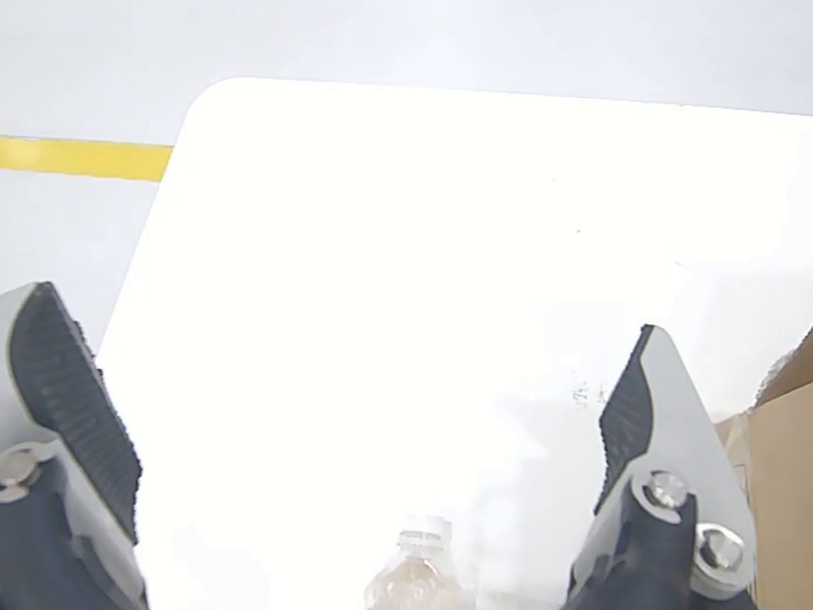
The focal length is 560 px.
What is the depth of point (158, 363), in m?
0.475
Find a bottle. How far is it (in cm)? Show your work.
Location: (418, 609)
Opposite edges: (366, 591), (467, 591)
Span in pixels = 467 - 366 = 101 px
Real span ≈ 7.0 cm
Distance = focal length × real span / span in pixels = 560 × 7.0 / 101 = 38.8 cm
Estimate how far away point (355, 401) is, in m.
0.443
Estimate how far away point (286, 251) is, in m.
0.499
